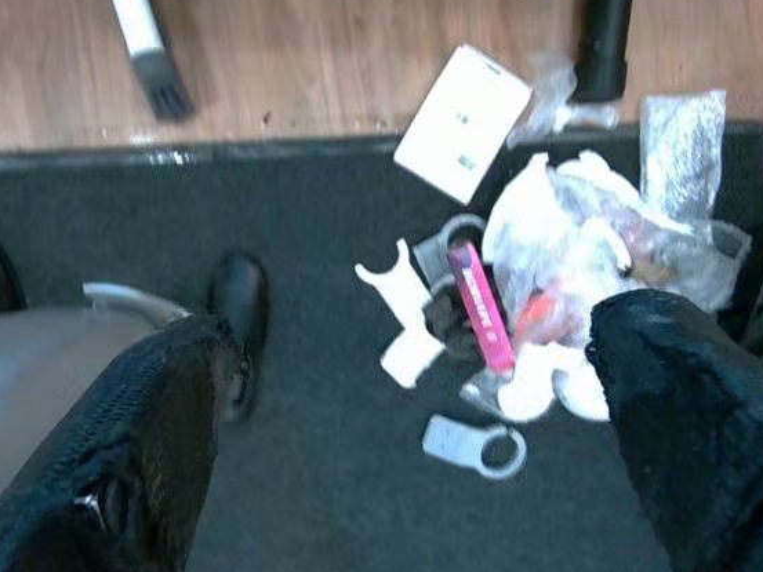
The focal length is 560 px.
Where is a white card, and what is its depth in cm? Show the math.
Position in the image: (450, 145)
Opposite edges: (428, 183), (497, 65)
Span in the image = √((497 - 428)² + (183 - 65)²) = 137 px
True span ≈ 15.3 cm
Depth = focal length × true span / span in the image = 560 × 15.3 / 137 = 62.5 cm
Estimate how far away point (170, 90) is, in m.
0.61
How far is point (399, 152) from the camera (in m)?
0.64
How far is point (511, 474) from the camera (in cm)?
73.8
